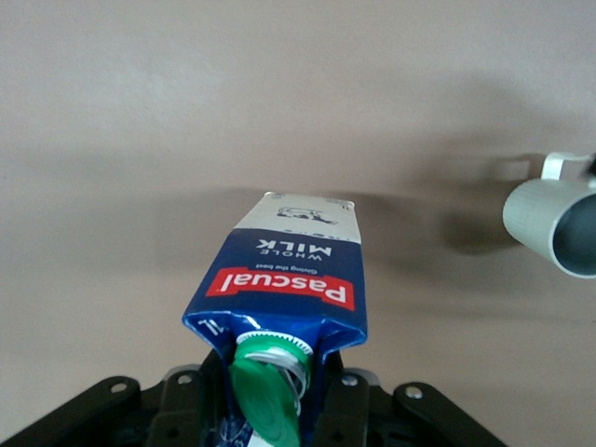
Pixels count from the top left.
### From the camera's viewpoint, is the spot at pixel (402,133) closer in than the carton at (290,270)?
No

### Camera distance of the spot at pixel (491,151)? Give it in centimeters. A rough figure will do.
Approx. 39cm

### Tell me if the spot at pixel (391,331) is beyond 100cm from the camera.
No

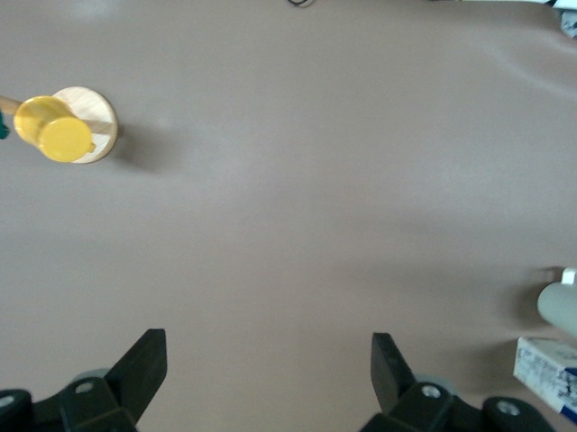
### Camera distance of the carton at (547,369)? Give it in centimeters. A rough figure will do.
Approx. 54cm

### Tell me if the mug at (561,307) is beyond 80cm from the camera.
No

